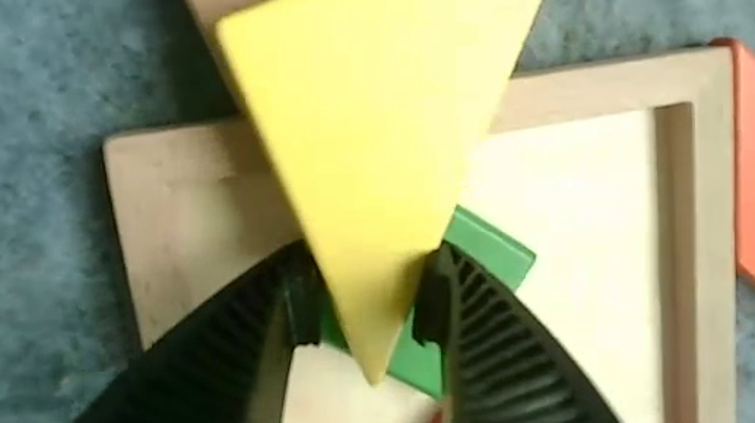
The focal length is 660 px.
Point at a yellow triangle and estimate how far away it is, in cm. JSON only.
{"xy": [373, 72], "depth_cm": 10.7}
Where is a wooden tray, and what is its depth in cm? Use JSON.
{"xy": [603, 164], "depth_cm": 13.9}
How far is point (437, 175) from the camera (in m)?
0.12
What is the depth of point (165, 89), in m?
0.12
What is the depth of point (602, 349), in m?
0.15
